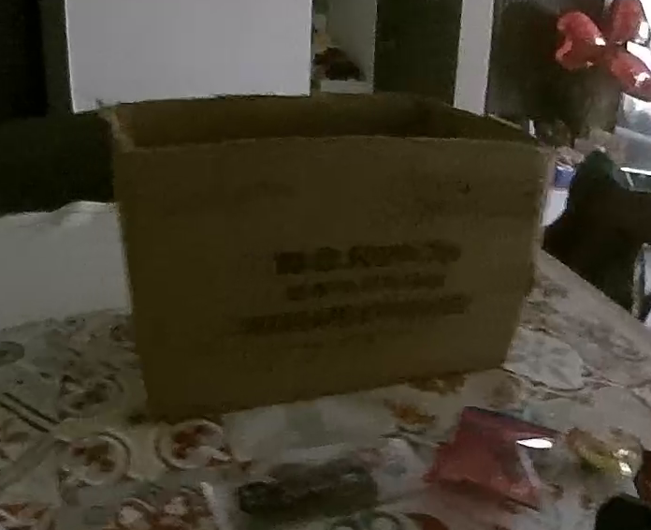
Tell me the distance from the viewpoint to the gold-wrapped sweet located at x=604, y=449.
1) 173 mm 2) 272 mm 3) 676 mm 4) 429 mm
2)
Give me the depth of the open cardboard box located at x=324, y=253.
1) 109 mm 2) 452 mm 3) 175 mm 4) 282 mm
4)
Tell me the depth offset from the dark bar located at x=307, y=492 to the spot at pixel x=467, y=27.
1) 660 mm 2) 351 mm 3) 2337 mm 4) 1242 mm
3)
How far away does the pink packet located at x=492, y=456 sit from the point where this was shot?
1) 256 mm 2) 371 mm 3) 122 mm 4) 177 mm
1)
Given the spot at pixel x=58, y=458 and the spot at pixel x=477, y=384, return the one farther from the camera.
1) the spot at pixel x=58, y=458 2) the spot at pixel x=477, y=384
2)
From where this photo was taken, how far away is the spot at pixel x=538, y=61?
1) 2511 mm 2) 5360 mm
1)
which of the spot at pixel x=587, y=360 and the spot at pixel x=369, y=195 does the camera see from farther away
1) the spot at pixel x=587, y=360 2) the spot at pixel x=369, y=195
1)
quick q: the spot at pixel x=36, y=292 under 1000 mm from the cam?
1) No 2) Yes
2)
